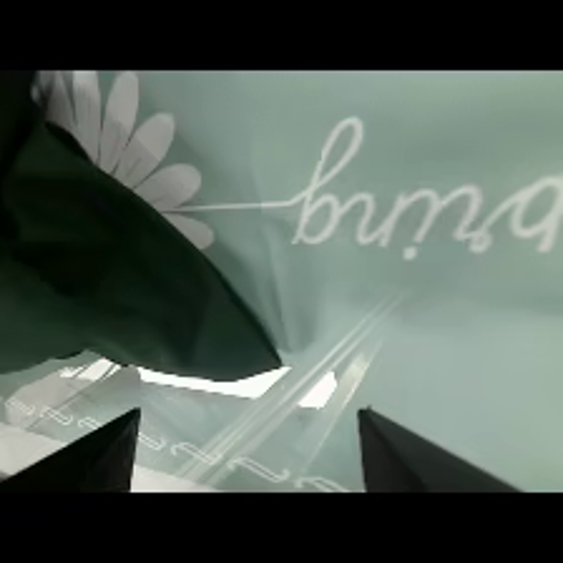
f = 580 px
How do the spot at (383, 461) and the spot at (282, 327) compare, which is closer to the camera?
The spot at (383, 461).

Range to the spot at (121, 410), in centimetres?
Roughly 31.3 cm.

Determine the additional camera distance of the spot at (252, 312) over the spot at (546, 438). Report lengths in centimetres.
Roughly 4.7 cm.

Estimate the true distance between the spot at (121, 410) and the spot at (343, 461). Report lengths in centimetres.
Roughly 13.3 cm.

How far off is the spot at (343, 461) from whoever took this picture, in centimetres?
Roughly 23.3 cm.

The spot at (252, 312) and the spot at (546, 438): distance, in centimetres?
Roughly 10.9 cm.

